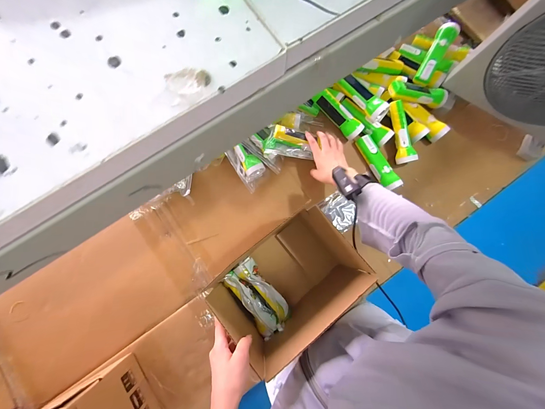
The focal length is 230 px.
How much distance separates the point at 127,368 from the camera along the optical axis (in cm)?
51.6

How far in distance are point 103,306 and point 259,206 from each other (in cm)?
47.7

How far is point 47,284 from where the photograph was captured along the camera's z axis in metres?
0.547

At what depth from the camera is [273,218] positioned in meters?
0.637

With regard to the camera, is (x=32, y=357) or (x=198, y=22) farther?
(x=32, y=357)

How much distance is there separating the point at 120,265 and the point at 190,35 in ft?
2.157

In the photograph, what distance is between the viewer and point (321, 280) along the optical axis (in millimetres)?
577

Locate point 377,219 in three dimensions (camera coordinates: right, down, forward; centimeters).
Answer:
(18.5, 2.6, 40.4)

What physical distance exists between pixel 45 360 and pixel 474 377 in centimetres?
84.2

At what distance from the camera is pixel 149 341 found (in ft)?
1.834

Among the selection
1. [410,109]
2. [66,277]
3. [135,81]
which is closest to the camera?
[135,81]

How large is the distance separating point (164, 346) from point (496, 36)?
1.041 meters

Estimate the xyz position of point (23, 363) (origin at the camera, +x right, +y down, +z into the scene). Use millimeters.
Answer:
(-600, 384, 552)

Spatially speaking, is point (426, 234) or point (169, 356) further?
point (169, 356)

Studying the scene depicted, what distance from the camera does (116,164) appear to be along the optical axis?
0.365ft

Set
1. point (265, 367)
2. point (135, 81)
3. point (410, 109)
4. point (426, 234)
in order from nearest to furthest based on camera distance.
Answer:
point (135, 81), point (426, 234), point (265, 367), point (410, 109)

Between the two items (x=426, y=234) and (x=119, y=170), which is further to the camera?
(x=426, y=234)

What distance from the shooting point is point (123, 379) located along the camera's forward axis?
19.35 inches

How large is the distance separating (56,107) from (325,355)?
1.610 ft

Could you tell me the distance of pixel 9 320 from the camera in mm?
552

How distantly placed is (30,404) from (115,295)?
28.0 centimetres

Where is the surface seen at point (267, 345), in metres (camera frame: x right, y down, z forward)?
(-0.010, 0.300, 0.489)

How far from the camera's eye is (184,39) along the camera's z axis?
0.376 feet
